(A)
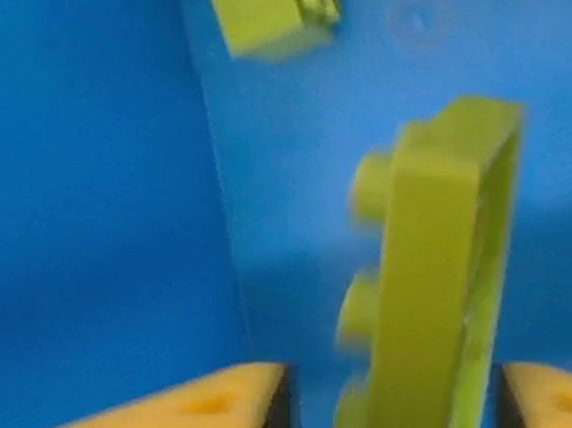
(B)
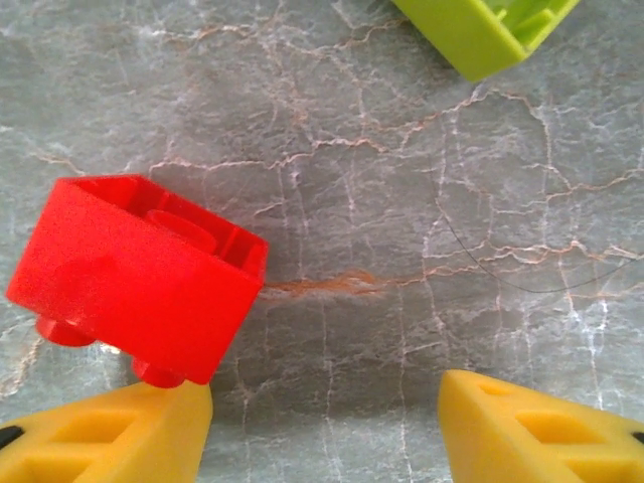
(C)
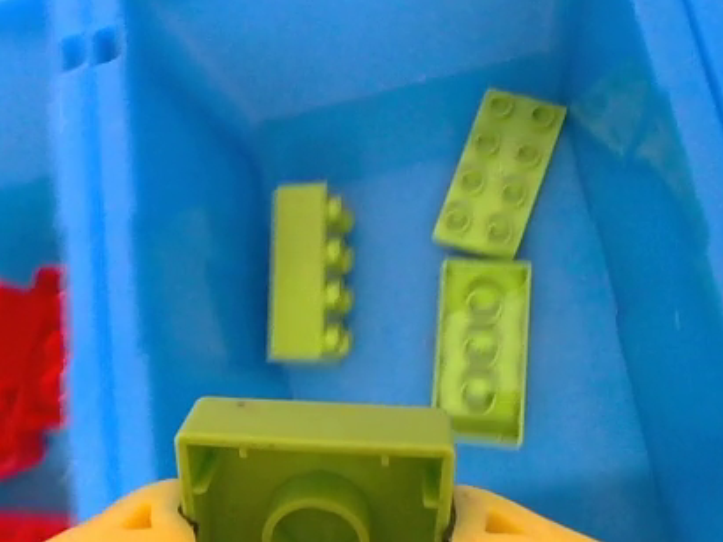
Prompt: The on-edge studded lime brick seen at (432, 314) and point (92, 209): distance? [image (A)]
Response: 10.1cm.

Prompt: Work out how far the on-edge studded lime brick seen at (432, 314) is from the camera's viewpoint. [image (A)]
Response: 7.6cm.

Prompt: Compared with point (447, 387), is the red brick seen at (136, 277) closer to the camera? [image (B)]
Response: Yes.

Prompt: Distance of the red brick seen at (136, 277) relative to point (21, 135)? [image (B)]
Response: 5.2cm.

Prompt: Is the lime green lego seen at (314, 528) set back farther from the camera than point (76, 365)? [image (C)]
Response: No.

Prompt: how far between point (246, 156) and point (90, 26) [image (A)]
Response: 6.0cm.

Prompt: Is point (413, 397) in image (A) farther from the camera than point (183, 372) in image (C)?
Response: No.

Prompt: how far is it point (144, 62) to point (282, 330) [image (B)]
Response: 6.4cm.

